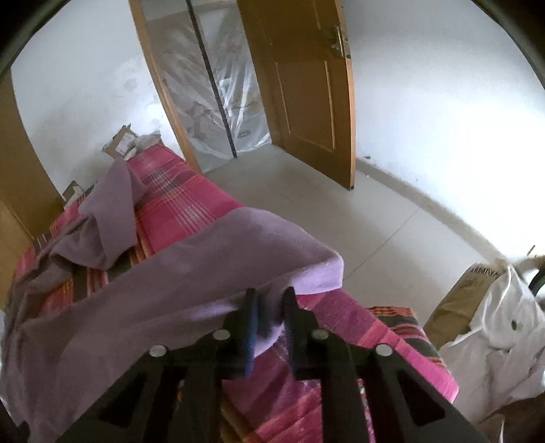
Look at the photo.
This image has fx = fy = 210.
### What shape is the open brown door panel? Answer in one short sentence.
The door panel is a tall rectangle.

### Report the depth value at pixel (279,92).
Pixel (279,92) sits about 1.270 meters away.

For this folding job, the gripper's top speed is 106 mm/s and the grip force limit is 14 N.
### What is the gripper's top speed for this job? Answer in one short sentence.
The gripper's top speed is 106 mm/s.

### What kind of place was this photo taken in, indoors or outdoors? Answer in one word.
Indoors

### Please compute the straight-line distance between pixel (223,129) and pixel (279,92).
Approximately 0.580 meters.

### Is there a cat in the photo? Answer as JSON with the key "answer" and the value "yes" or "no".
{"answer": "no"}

